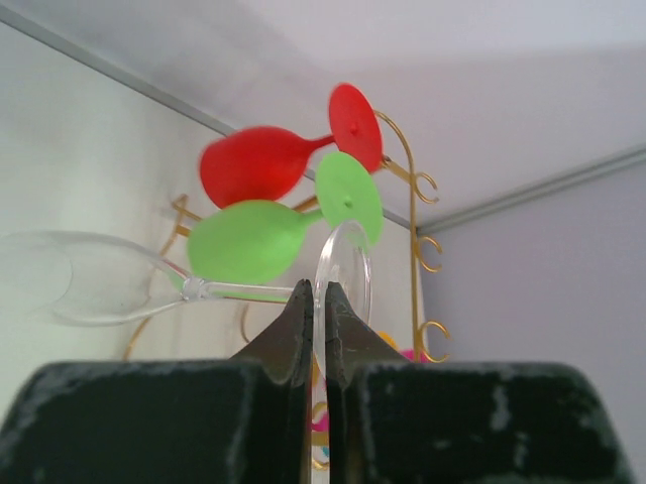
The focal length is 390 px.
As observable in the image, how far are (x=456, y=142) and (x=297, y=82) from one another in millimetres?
338

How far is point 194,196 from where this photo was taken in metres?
0.593

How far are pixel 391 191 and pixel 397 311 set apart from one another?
280 mm

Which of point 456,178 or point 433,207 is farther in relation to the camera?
point 433,207

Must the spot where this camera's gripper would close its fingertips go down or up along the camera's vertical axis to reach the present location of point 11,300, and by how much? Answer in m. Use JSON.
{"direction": "down", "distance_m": 0.041}

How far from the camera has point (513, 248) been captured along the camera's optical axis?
92.0cm

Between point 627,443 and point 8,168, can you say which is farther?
point 627,443

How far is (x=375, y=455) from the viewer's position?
0.030 meters

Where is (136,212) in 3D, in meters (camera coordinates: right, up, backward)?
(-0.253, 0.041, -0.522)

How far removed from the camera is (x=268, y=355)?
0.080 metres

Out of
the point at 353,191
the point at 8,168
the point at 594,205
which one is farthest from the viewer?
the point at 594,205

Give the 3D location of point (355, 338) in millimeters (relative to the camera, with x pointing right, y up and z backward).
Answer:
(7, -22, -90)

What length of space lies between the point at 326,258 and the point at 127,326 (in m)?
0.413

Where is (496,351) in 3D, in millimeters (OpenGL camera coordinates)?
(386, -247, -887)

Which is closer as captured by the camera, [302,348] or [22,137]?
[302,348]

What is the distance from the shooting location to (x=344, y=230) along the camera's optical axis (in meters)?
0.161

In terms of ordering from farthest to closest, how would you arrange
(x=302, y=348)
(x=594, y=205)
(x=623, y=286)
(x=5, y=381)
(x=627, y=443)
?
(x=594, y=205) > (x=623, y=286) > (x=627, y=443) > (x=5, y=381) > (x=302, y=348)

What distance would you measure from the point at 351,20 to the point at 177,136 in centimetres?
30.6

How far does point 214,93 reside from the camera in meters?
0.622

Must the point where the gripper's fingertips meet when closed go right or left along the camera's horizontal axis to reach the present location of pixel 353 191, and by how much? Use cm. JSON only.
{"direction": "right", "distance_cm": 2.3}

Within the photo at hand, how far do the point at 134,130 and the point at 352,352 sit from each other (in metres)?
0.576

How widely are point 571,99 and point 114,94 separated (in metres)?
0.719

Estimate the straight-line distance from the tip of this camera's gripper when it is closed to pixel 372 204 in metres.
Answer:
0.174

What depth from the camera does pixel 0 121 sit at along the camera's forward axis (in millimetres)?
437

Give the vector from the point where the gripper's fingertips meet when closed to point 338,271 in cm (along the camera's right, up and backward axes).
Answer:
(0.7, 0.7, -0.8)

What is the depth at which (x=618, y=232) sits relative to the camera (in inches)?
30.84

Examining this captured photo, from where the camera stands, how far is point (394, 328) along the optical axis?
874 mm
